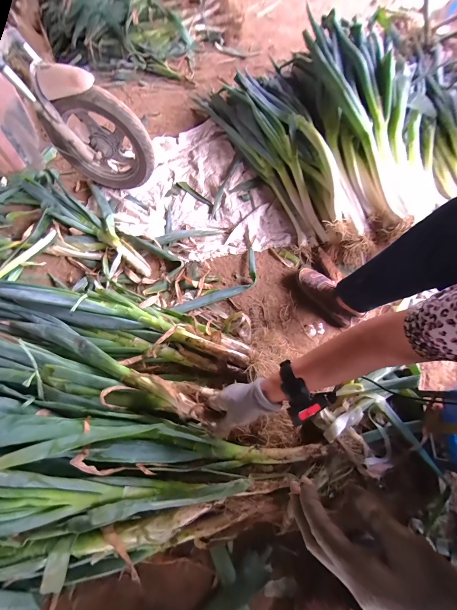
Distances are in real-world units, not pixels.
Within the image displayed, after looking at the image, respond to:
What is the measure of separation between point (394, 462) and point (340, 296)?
421 mm

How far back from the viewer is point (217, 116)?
3.385ft

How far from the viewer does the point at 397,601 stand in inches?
6.63

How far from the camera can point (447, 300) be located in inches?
9.67

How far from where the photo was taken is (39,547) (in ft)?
1.471

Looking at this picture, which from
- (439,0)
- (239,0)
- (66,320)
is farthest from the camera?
(239,0)

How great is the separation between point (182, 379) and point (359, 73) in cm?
118.4

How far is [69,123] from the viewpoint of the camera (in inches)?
31.90

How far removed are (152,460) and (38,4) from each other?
236.8 centimetres

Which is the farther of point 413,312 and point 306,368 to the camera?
point 306,368

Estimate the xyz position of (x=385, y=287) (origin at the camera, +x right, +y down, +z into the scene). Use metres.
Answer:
(0.354, -0.040, 0.535)

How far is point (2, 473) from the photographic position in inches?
17.18

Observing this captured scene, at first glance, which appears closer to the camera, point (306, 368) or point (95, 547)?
point (306, 368)

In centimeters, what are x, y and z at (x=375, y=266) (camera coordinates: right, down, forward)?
(32.5, -8.4, 52.4)

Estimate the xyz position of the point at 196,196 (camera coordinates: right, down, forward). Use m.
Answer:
(-0.129, -0.445, 0.972)

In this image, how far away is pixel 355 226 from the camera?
701mm

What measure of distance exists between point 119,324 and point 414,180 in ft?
3.532

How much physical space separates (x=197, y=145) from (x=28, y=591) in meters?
1.435

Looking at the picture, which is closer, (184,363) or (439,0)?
(184,363)

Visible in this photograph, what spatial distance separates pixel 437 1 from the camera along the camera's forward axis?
1169 millimetres

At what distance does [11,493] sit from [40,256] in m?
0.754

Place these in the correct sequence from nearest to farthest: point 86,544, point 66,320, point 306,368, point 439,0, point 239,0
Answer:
1. point 306,368
2. point 86,544
3. point 66,320
4. point 439,0
5. point 239,0

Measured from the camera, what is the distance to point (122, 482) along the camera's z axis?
45.7cm
